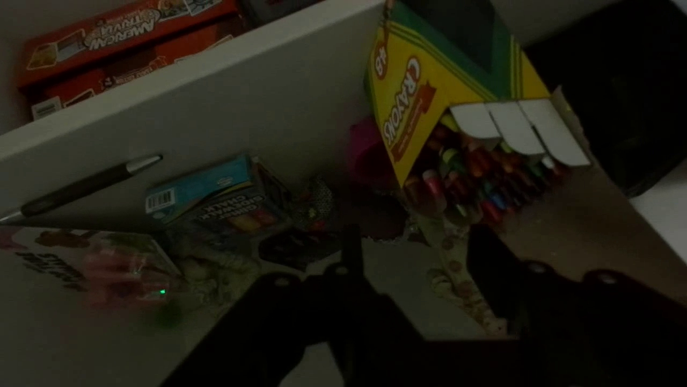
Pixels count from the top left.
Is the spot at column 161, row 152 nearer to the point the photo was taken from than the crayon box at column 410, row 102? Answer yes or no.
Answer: no
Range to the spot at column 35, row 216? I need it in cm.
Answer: Maybe 29.6 cm.
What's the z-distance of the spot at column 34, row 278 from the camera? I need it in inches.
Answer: 15.2 in, roughly.
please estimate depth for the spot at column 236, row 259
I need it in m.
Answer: Close to 0.392 m.
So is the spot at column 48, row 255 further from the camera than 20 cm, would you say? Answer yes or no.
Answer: yes
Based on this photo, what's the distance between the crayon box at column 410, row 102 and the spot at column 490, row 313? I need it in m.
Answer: It comes to 0.192 m.
